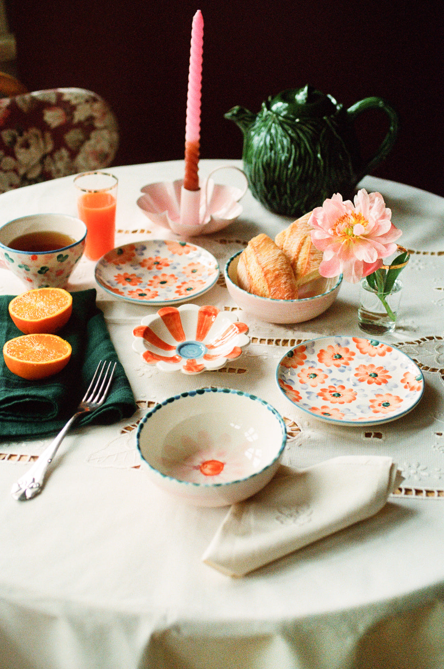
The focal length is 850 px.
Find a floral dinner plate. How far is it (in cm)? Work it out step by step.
Position in the image: (351, 380)
Endpoints: (276, 371), (423, 389)
Size in pixels = √((423 − 276)² + (389 − 371)²) = 148 px
Physical size ≈ 17.2 cm
Distance from the camera = focal length × physical size ÷ size in pixels = 850 × 17.2 ÷ 148 = 98.8 cm
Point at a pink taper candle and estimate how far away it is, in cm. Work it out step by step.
Position in the image: (194, 106)
Endpoints: (190, 190), (198, 9)
Size in pixels = √((198 − 190)² + (190 − 9)²) = 181 px
Physical size ≈ 26.0 cm
Distance from the camera = focal length × physical size ÷ size in pixels = 850 × 26.0 ÷ 181 = 122.1 cm
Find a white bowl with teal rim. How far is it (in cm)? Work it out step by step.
Position in the image: (211, 445)
Endpoints: (137, 448), (286, 440)
Size in pixels = √((286 − 137)² + (448 − 440)²) = 149 px
Physical size ≈ 15.1 cm
Distance from the camera = focal length × physical size ÷ size in pixels = 850 × 15.1 ÷ 149 = 86.1 cm
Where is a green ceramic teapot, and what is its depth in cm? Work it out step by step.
Position in the image: (306, 148)
Endpoints: (244, 163), (397, 127)
Size in pixels = √((397 − 244)² + (163 − 127)²) = 157 px
Physical size ≈ 23.8 cm
Distance from the camera = focal length × physical size ÷ size in pixels = 850 × 23.8 ÷ 157 = 128.9 cm
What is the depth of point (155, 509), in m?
0.824
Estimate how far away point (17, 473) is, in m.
0.860
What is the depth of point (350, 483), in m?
0.810
